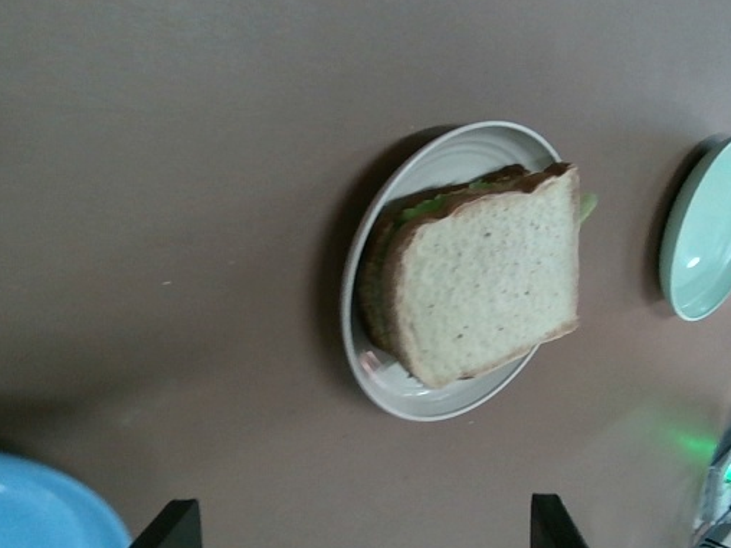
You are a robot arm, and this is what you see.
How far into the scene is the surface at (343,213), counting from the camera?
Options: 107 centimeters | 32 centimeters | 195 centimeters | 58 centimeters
32 centimeters
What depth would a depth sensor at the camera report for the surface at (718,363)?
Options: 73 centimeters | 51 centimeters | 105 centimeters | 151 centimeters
73 centimeters
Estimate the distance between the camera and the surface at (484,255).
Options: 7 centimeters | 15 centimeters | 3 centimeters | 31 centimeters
31 centimeters
